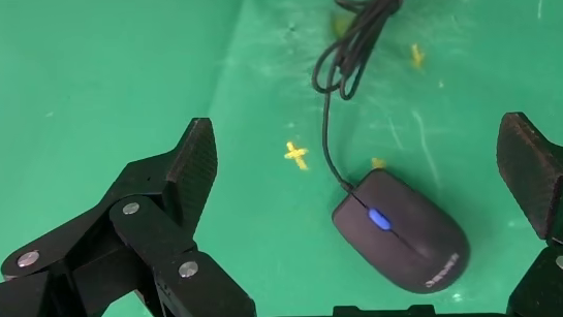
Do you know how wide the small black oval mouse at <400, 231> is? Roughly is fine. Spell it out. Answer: six centimetres
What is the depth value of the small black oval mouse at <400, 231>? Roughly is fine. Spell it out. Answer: thirty centimetres
